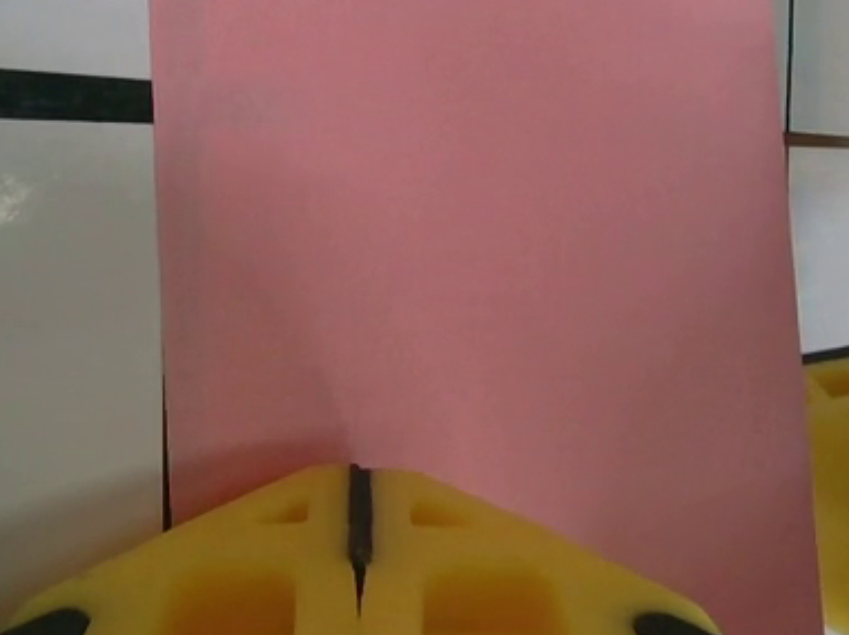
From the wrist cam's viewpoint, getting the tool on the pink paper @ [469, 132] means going up.
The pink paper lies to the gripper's right.
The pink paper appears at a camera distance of eleven centimetres.
